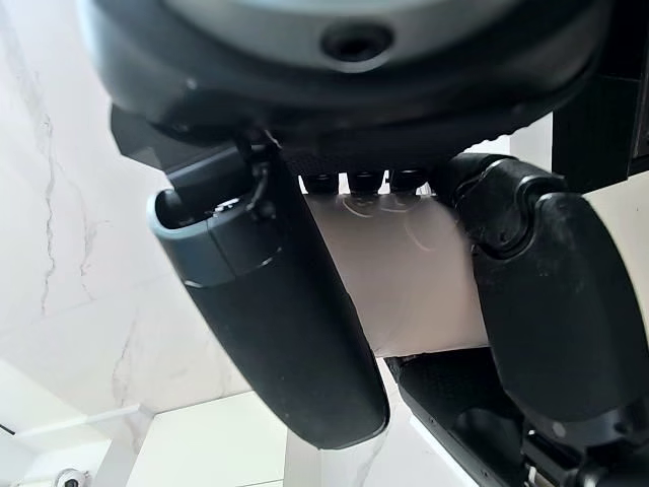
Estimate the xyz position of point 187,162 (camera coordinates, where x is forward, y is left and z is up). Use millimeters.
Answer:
(60, 27, 18)

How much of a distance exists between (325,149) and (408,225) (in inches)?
1.92

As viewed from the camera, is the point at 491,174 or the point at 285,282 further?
the point at 491,174

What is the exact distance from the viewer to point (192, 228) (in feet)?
0.201

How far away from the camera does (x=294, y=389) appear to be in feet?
0.266

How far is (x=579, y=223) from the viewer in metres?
0.076

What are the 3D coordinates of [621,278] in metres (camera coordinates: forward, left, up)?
(0.075, -0.073, -0.006)

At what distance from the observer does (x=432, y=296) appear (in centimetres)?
9.9

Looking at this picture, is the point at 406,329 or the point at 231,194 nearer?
the point at 231,194

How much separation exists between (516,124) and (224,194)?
60mm

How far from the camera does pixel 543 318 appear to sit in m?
0.084

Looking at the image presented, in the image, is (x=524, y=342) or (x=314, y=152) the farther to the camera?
(x=524, y=342)

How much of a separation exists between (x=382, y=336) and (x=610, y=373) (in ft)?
0.192

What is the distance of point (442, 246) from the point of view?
0.326 feet

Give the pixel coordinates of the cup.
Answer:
(400,283)

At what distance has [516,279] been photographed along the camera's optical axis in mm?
87

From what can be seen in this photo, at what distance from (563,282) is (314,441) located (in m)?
0.082

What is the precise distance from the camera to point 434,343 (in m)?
0.106
